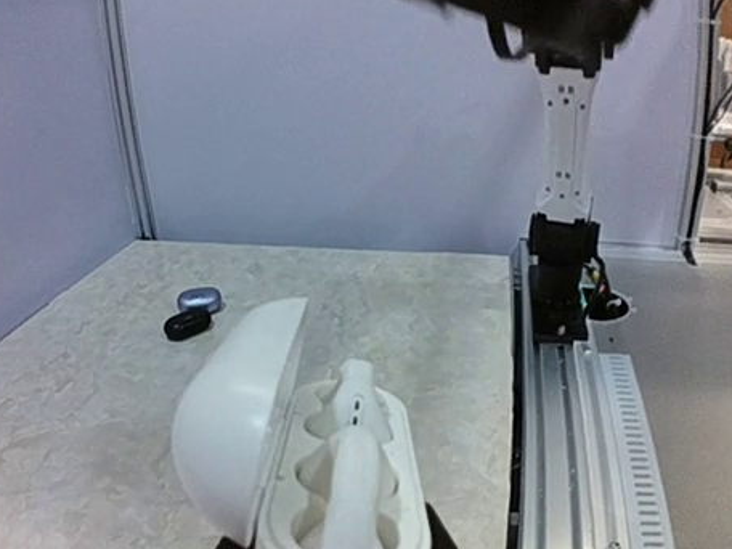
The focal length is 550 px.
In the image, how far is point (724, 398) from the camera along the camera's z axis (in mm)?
503

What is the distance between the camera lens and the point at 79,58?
0.823 m

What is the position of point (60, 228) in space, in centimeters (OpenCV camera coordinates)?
(-51.8, -7.3, 82.7)

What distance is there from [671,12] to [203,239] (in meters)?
0.944

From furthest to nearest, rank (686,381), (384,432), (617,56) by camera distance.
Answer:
(617,56), (686,381), (384,432)

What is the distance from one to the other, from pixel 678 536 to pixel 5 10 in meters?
1.046

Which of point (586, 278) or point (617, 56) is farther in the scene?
point (617, 56)

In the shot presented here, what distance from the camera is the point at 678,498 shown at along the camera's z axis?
400 mm

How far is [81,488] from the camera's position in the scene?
0.444 m

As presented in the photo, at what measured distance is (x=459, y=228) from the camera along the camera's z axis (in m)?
0.921

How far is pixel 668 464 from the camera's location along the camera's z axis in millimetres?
439

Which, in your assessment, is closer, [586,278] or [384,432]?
[384,432]

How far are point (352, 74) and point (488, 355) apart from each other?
500 millimetres

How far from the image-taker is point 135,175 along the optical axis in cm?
101.4

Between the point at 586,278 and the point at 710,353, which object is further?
the point at 586,278

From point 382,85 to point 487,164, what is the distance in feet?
0.692

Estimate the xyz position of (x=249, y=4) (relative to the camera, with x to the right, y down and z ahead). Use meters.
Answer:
(-0.192, -0.454, 0.828)

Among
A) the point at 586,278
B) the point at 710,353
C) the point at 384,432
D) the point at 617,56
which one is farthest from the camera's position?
the point at 617,56

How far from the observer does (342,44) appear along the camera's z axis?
82.8cm

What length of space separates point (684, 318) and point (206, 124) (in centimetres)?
84.8

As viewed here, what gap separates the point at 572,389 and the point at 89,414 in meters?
0.528

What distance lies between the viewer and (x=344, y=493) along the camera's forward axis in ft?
0.227

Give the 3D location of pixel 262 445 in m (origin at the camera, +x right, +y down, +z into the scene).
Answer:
(-0.013, 0.022, 0.068)
